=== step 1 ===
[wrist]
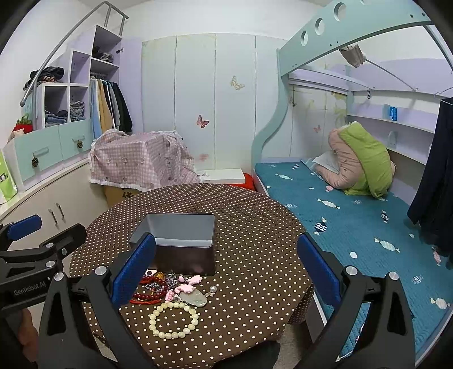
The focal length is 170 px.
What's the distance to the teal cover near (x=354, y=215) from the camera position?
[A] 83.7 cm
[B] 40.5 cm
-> A
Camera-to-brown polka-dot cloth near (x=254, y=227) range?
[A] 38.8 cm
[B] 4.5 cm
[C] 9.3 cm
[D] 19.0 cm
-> A
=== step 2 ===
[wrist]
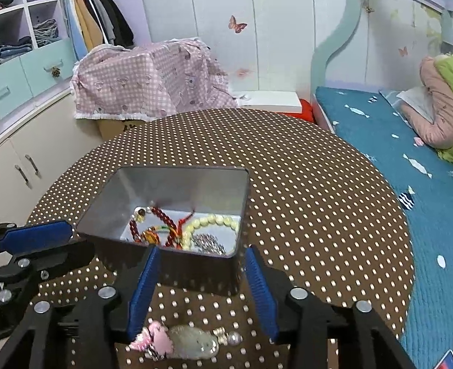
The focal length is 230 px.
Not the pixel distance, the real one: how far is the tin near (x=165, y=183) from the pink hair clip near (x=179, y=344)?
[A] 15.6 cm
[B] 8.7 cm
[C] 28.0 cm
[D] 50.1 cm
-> A
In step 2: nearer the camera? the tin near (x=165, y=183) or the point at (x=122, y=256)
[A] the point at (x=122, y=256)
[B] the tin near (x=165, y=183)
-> A
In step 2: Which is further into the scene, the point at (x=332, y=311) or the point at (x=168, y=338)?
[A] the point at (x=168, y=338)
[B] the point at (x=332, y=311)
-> A
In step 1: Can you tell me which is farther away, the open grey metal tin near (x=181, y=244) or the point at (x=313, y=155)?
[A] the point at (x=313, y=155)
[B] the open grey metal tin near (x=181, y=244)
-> A
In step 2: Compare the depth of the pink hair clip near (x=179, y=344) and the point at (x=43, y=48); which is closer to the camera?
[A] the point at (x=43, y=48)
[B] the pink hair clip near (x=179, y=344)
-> B
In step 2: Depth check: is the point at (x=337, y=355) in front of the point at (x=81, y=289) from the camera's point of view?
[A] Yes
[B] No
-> A
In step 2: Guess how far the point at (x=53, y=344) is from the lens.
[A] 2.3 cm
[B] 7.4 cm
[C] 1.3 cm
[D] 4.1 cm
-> D
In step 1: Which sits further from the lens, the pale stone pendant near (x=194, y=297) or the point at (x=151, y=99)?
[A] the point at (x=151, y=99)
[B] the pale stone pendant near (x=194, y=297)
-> A
